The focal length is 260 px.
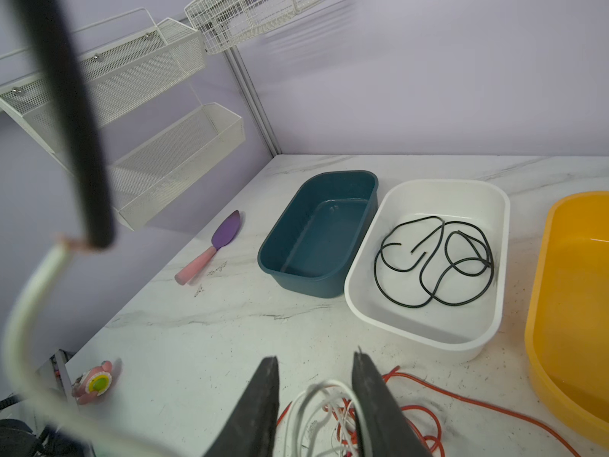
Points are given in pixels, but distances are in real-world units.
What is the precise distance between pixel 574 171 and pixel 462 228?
199 mm

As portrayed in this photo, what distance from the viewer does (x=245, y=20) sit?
0.607m

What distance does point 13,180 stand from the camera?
0.475m

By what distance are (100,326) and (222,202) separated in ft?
1.313

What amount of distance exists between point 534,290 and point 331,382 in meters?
0.228

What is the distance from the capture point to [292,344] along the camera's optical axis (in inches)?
14.64

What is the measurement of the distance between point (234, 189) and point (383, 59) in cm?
52.8

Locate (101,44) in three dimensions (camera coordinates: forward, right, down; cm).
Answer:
(51.2, -40.3, -34.2)

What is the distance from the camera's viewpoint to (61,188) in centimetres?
52.4

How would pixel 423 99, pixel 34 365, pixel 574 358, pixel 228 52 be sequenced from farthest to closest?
pixel 228 52 > pixel 34 365 > pixel 423 99 > pixel 574 358

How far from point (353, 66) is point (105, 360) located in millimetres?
711

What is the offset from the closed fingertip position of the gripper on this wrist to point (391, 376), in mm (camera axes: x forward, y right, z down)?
(201, 98, 111)

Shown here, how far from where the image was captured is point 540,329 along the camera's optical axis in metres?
0.266

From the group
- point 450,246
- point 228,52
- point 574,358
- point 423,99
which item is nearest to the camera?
point 574,358

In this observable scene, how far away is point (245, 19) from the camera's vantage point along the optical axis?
1.990ft

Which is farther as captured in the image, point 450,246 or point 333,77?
point 333,77

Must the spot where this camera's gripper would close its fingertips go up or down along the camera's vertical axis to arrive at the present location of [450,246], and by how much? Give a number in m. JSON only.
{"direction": "up", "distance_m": 0.023}

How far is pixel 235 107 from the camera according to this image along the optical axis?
76.7cm

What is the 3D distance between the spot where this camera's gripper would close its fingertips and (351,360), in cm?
26.0

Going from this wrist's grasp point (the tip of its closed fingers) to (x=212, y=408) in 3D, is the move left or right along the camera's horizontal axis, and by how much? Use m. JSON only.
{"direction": "left", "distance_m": 0.124}

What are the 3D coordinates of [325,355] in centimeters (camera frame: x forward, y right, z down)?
(34.3, 2.8, 15.7)

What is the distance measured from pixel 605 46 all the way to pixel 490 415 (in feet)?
1.547

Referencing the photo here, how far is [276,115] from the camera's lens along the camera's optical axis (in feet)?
2.596

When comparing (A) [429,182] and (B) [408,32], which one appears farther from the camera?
(B) [408,32]

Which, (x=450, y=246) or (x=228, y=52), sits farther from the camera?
(x=228, y=52)

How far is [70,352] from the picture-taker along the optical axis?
58.2cm

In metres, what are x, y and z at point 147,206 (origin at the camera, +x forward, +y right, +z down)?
(0.504, -0.301, -0.040)
